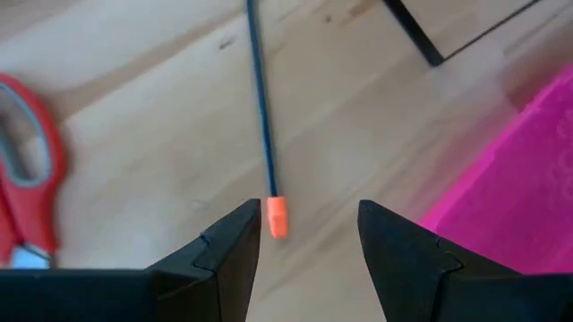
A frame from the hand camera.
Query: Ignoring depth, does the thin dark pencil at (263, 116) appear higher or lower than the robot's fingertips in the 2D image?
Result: In the 2D image, the thin dark pencil at (263, 116) appears higher than the robot's fingertips.
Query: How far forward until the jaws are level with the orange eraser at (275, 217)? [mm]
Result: I'd say 63 millimeters.
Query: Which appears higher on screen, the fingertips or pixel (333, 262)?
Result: In the picture, the fingertips appear higher than pixel (333, 262).
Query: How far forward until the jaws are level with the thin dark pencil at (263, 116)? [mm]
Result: I'd say 90 millimeters.
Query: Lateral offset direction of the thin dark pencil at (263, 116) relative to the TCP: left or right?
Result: For the thin dark pencil at (263, 116), it's left.
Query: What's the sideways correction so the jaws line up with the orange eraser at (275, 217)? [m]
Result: It comes to 0.019 meters left.
